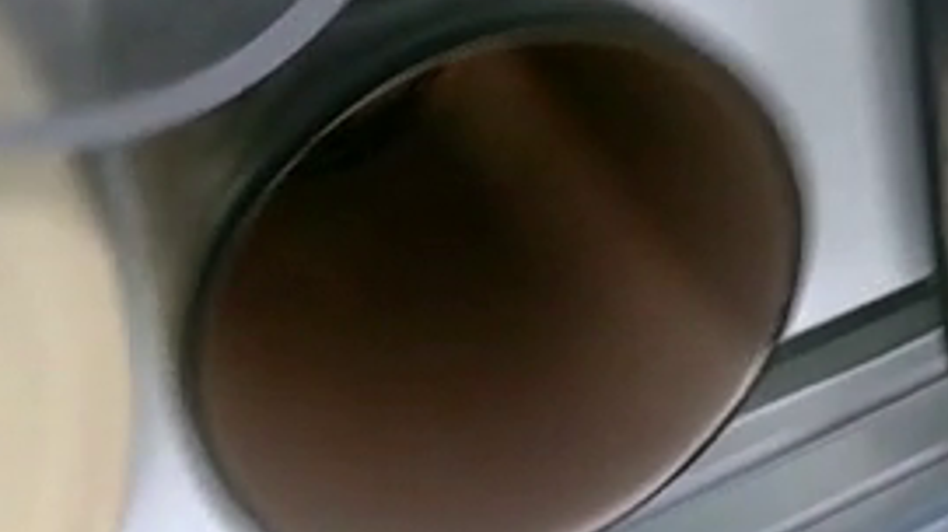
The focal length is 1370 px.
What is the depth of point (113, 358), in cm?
19.9
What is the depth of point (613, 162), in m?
0.159
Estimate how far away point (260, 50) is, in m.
0.118
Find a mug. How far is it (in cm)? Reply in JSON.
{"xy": [480, 260], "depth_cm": 17.7}
